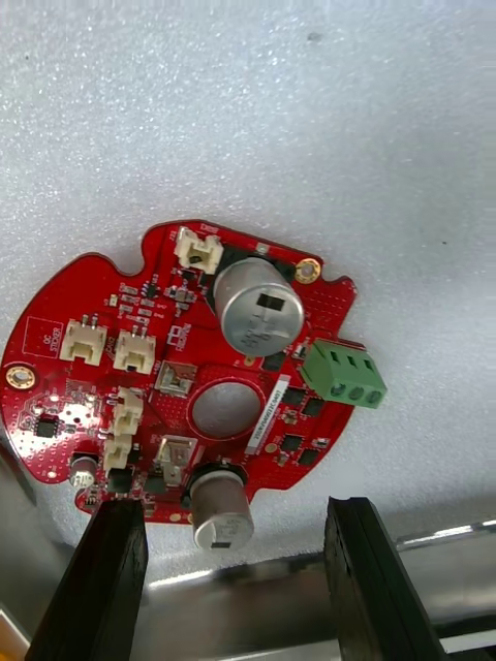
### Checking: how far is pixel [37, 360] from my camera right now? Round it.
approx. 9 cm

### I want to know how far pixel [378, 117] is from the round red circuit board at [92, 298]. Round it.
approx. 7 cm

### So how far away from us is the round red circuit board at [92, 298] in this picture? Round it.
approx. 9 cm

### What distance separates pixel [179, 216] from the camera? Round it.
approx. 9 cm

